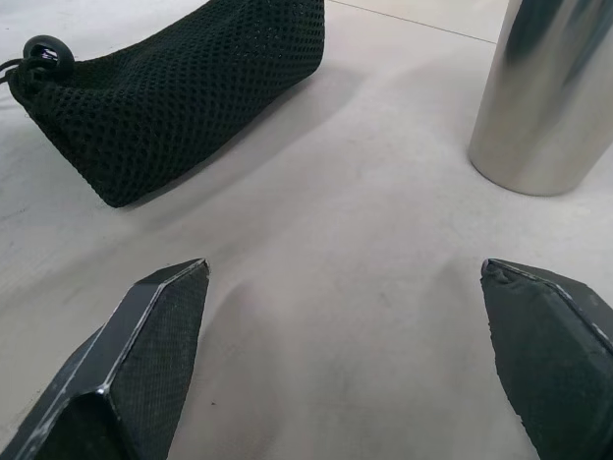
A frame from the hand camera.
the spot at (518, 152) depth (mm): 138
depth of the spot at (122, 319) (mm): 65
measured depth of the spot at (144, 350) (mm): 64
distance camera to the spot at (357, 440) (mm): 88
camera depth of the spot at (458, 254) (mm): 126
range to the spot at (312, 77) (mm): 217
